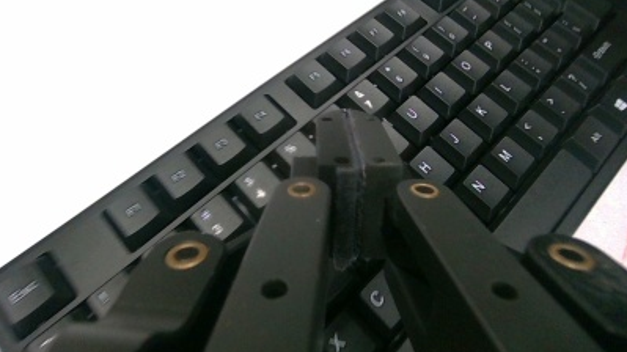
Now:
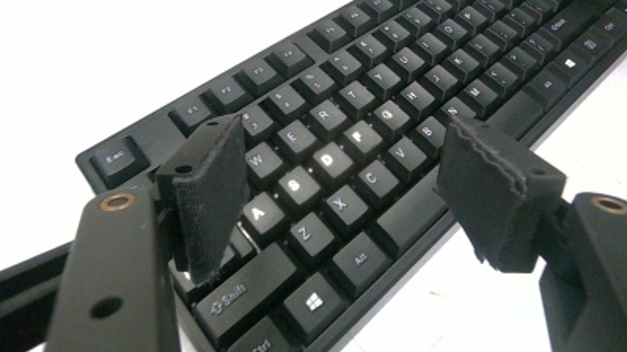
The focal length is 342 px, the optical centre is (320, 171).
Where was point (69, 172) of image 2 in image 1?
out of view
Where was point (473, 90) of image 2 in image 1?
[503, 153]
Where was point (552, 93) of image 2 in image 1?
[602, 149]
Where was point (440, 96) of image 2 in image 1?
[461, 165]
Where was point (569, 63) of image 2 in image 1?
[620, 105]
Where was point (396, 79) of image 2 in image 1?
[404, 144]
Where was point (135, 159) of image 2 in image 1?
[55, 292]
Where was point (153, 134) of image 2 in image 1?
[81, 246]
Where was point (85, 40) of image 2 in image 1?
[0, 95]
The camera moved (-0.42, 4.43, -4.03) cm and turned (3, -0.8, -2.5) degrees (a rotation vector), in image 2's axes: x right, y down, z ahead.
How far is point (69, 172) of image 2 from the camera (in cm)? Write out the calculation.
Match in image 1: out of view, so can't triangulate
Estimated depth ≈ 15.9 cm
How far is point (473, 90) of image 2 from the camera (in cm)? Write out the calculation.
Match in image 1: (503, 153)
Lens distortion: small
Corrected for the turn = (503, 153) rotated by (-3, 0.8, 2.5) degrees = (509, 179)
Disparity in y = 179 - 90 = 89 px
Pixels from centre = 179 - 171 = 8 px
Depth = (focal length × move down - pixels from centre × move ahead) / disparity = (342 × 4.43 - 8 × (-4.03)) / 89 = (1515.06 - (-32.24)) / 89 = 1547.3 / 89 = 17.4 cm
